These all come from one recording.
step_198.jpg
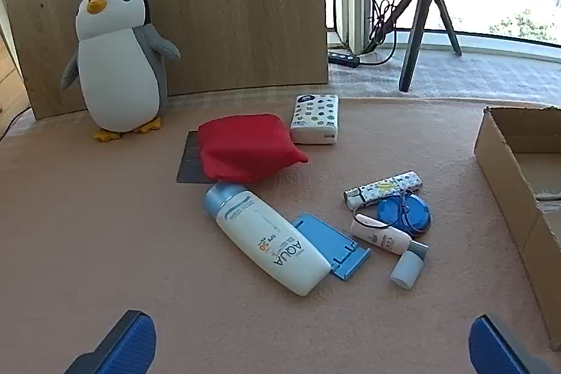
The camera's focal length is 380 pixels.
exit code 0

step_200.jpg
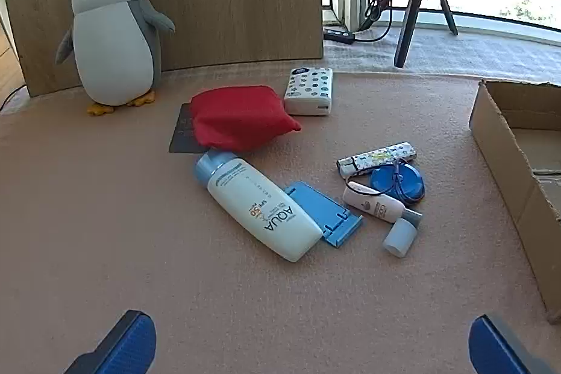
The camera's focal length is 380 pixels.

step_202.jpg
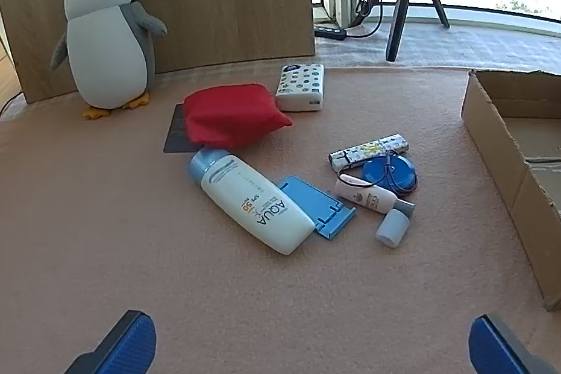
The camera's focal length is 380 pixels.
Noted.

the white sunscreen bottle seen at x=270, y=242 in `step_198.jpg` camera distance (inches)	12
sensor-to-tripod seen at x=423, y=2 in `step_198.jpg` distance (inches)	18
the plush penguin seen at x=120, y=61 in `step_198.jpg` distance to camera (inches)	16
